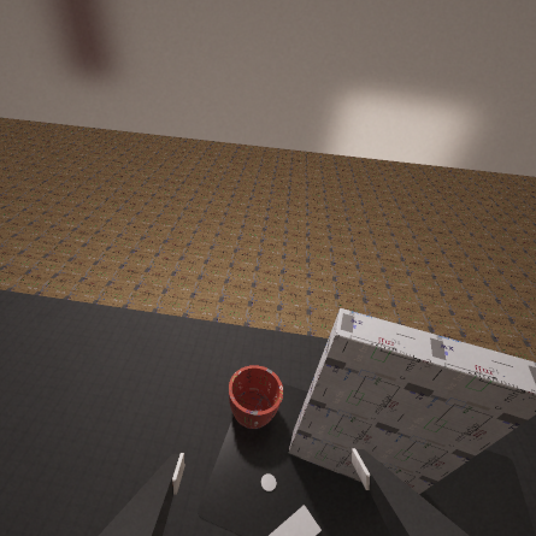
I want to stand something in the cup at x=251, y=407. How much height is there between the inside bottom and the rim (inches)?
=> Approx. 2.2 inches.
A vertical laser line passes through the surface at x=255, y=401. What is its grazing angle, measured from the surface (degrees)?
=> Approx. 89°.
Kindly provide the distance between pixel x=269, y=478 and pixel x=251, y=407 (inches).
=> Approx. 3.8 inches.
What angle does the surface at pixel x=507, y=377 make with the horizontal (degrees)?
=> Approx. 0°.
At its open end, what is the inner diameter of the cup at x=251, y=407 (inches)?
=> Approx. 2.6 inches.
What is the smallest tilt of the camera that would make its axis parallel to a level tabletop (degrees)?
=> Approx. 37°.
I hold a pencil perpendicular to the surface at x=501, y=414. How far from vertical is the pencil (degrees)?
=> Approx. 90°.
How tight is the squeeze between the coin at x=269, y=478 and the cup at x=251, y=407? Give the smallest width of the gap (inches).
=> Approx. 2.3 inches.
